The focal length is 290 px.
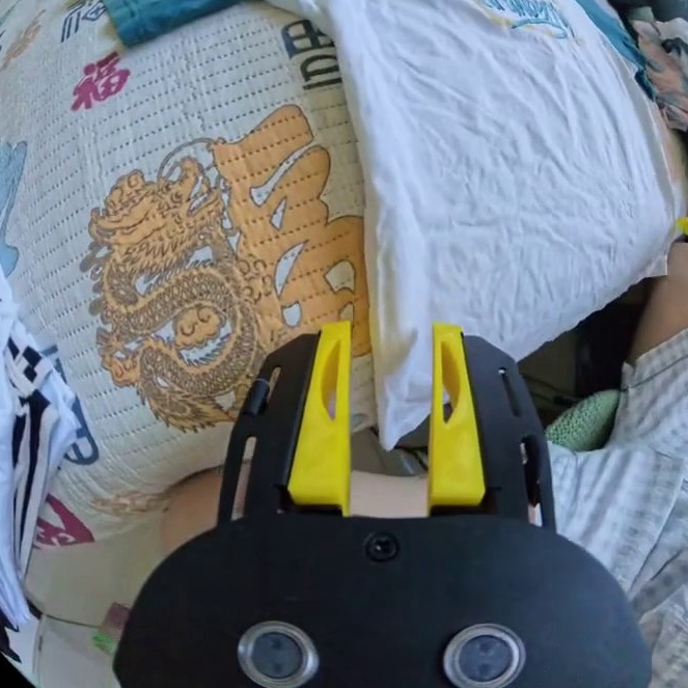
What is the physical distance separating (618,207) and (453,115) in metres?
0.240

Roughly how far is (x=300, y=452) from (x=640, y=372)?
443 mm

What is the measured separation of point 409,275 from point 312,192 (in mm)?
76

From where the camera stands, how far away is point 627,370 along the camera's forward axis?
28.0 cm

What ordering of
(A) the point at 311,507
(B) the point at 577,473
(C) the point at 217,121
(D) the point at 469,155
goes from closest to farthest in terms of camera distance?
(A) the point at 311,507 → (C) the point at 217,121 → (D) the point at 469,155 → (B) the point at 577,473

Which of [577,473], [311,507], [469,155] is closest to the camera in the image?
[311,507]

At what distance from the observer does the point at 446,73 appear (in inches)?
5.79

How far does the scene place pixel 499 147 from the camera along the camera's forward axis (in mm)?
168

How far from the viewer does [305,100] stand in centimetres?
14.1

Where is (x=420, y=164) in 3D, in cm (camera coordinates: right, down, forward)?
(4.7, -11.7, 16.3)

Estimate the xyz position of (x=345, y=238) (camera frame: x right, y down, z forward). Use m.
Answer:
(0.000, -0.062, 0.166)

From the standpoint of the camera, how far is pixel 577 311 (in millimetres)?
239

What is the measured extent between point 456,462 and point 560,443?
0.312 m

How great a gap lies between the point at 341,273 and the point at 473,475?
135mm

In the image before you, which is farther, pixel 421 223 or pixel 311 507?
pixel 421 223

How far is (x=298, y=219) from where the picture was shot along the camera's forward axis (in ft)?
0.520

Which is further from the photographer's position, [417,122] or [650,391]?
[650,391]

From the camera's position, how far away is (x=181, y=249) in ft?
0.486

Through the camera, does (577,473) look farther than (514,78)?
Yes

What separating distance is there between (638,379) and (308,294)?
42.4cm

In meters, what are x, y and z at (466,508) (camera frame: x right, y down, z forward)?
(0.027, 0.040, 0.059)

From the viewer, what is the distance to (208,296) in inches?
6.18

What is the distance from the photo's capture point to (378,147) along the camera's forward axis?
142 mm
